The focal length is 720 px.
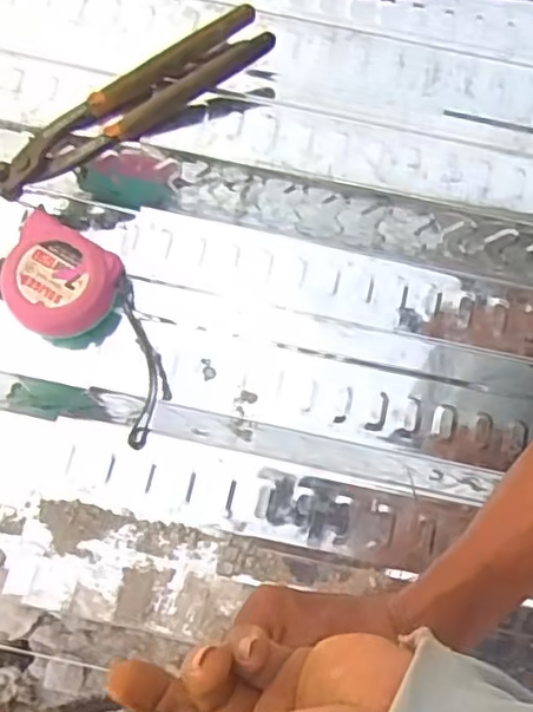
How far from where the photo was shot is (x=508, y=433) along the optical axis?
518 mm

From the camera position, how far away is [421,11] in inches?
24.00

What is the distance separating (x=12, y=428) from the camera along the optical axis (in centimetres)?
49.5

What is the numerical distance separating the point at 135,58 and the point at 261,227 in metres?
0.162

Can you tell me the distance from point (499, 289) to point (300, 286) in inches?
6.08

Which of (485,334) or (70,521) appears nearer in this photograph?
(70,521)

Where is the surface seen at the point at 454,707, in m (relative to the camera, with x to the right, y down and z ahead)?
(0.060, 0.111, 0.226)

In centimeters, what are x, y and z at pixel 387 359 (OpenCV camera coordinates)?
(9.1, 0.2, 53.5)

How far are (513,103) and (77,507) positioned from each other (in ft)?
1.392

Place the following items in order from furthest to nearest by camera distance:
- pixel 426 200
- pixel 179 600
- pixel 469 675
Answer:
1. pixel 426 200
2. pixel 179 600
3. pixel 469 675

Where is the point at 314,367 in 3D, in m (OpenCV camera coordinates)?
(0.036, 0.009, 0.536)

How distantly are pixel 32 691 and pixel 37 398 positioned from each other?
0.195 meters

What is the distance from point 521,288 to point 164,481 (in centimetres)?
30.2

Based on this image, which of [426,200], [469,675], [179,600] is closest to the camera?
[469,675]

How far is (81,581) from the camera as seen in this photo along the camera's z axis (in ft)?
1.493

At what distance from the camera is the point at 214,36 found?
1.726 ft

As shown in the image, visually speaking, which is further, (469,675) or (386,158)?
(386,158)

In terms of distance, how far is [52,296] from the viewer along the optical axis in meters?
0.515

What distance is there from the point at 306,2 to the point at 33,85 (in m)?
0.242

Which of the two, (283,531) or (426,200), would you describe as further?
(426,200)

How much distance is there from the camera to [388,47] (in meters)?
0.542

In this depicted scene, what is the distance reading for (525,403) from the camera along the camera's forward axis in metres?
0.522

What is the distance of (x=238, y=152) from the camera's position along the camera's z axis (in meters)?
0.524
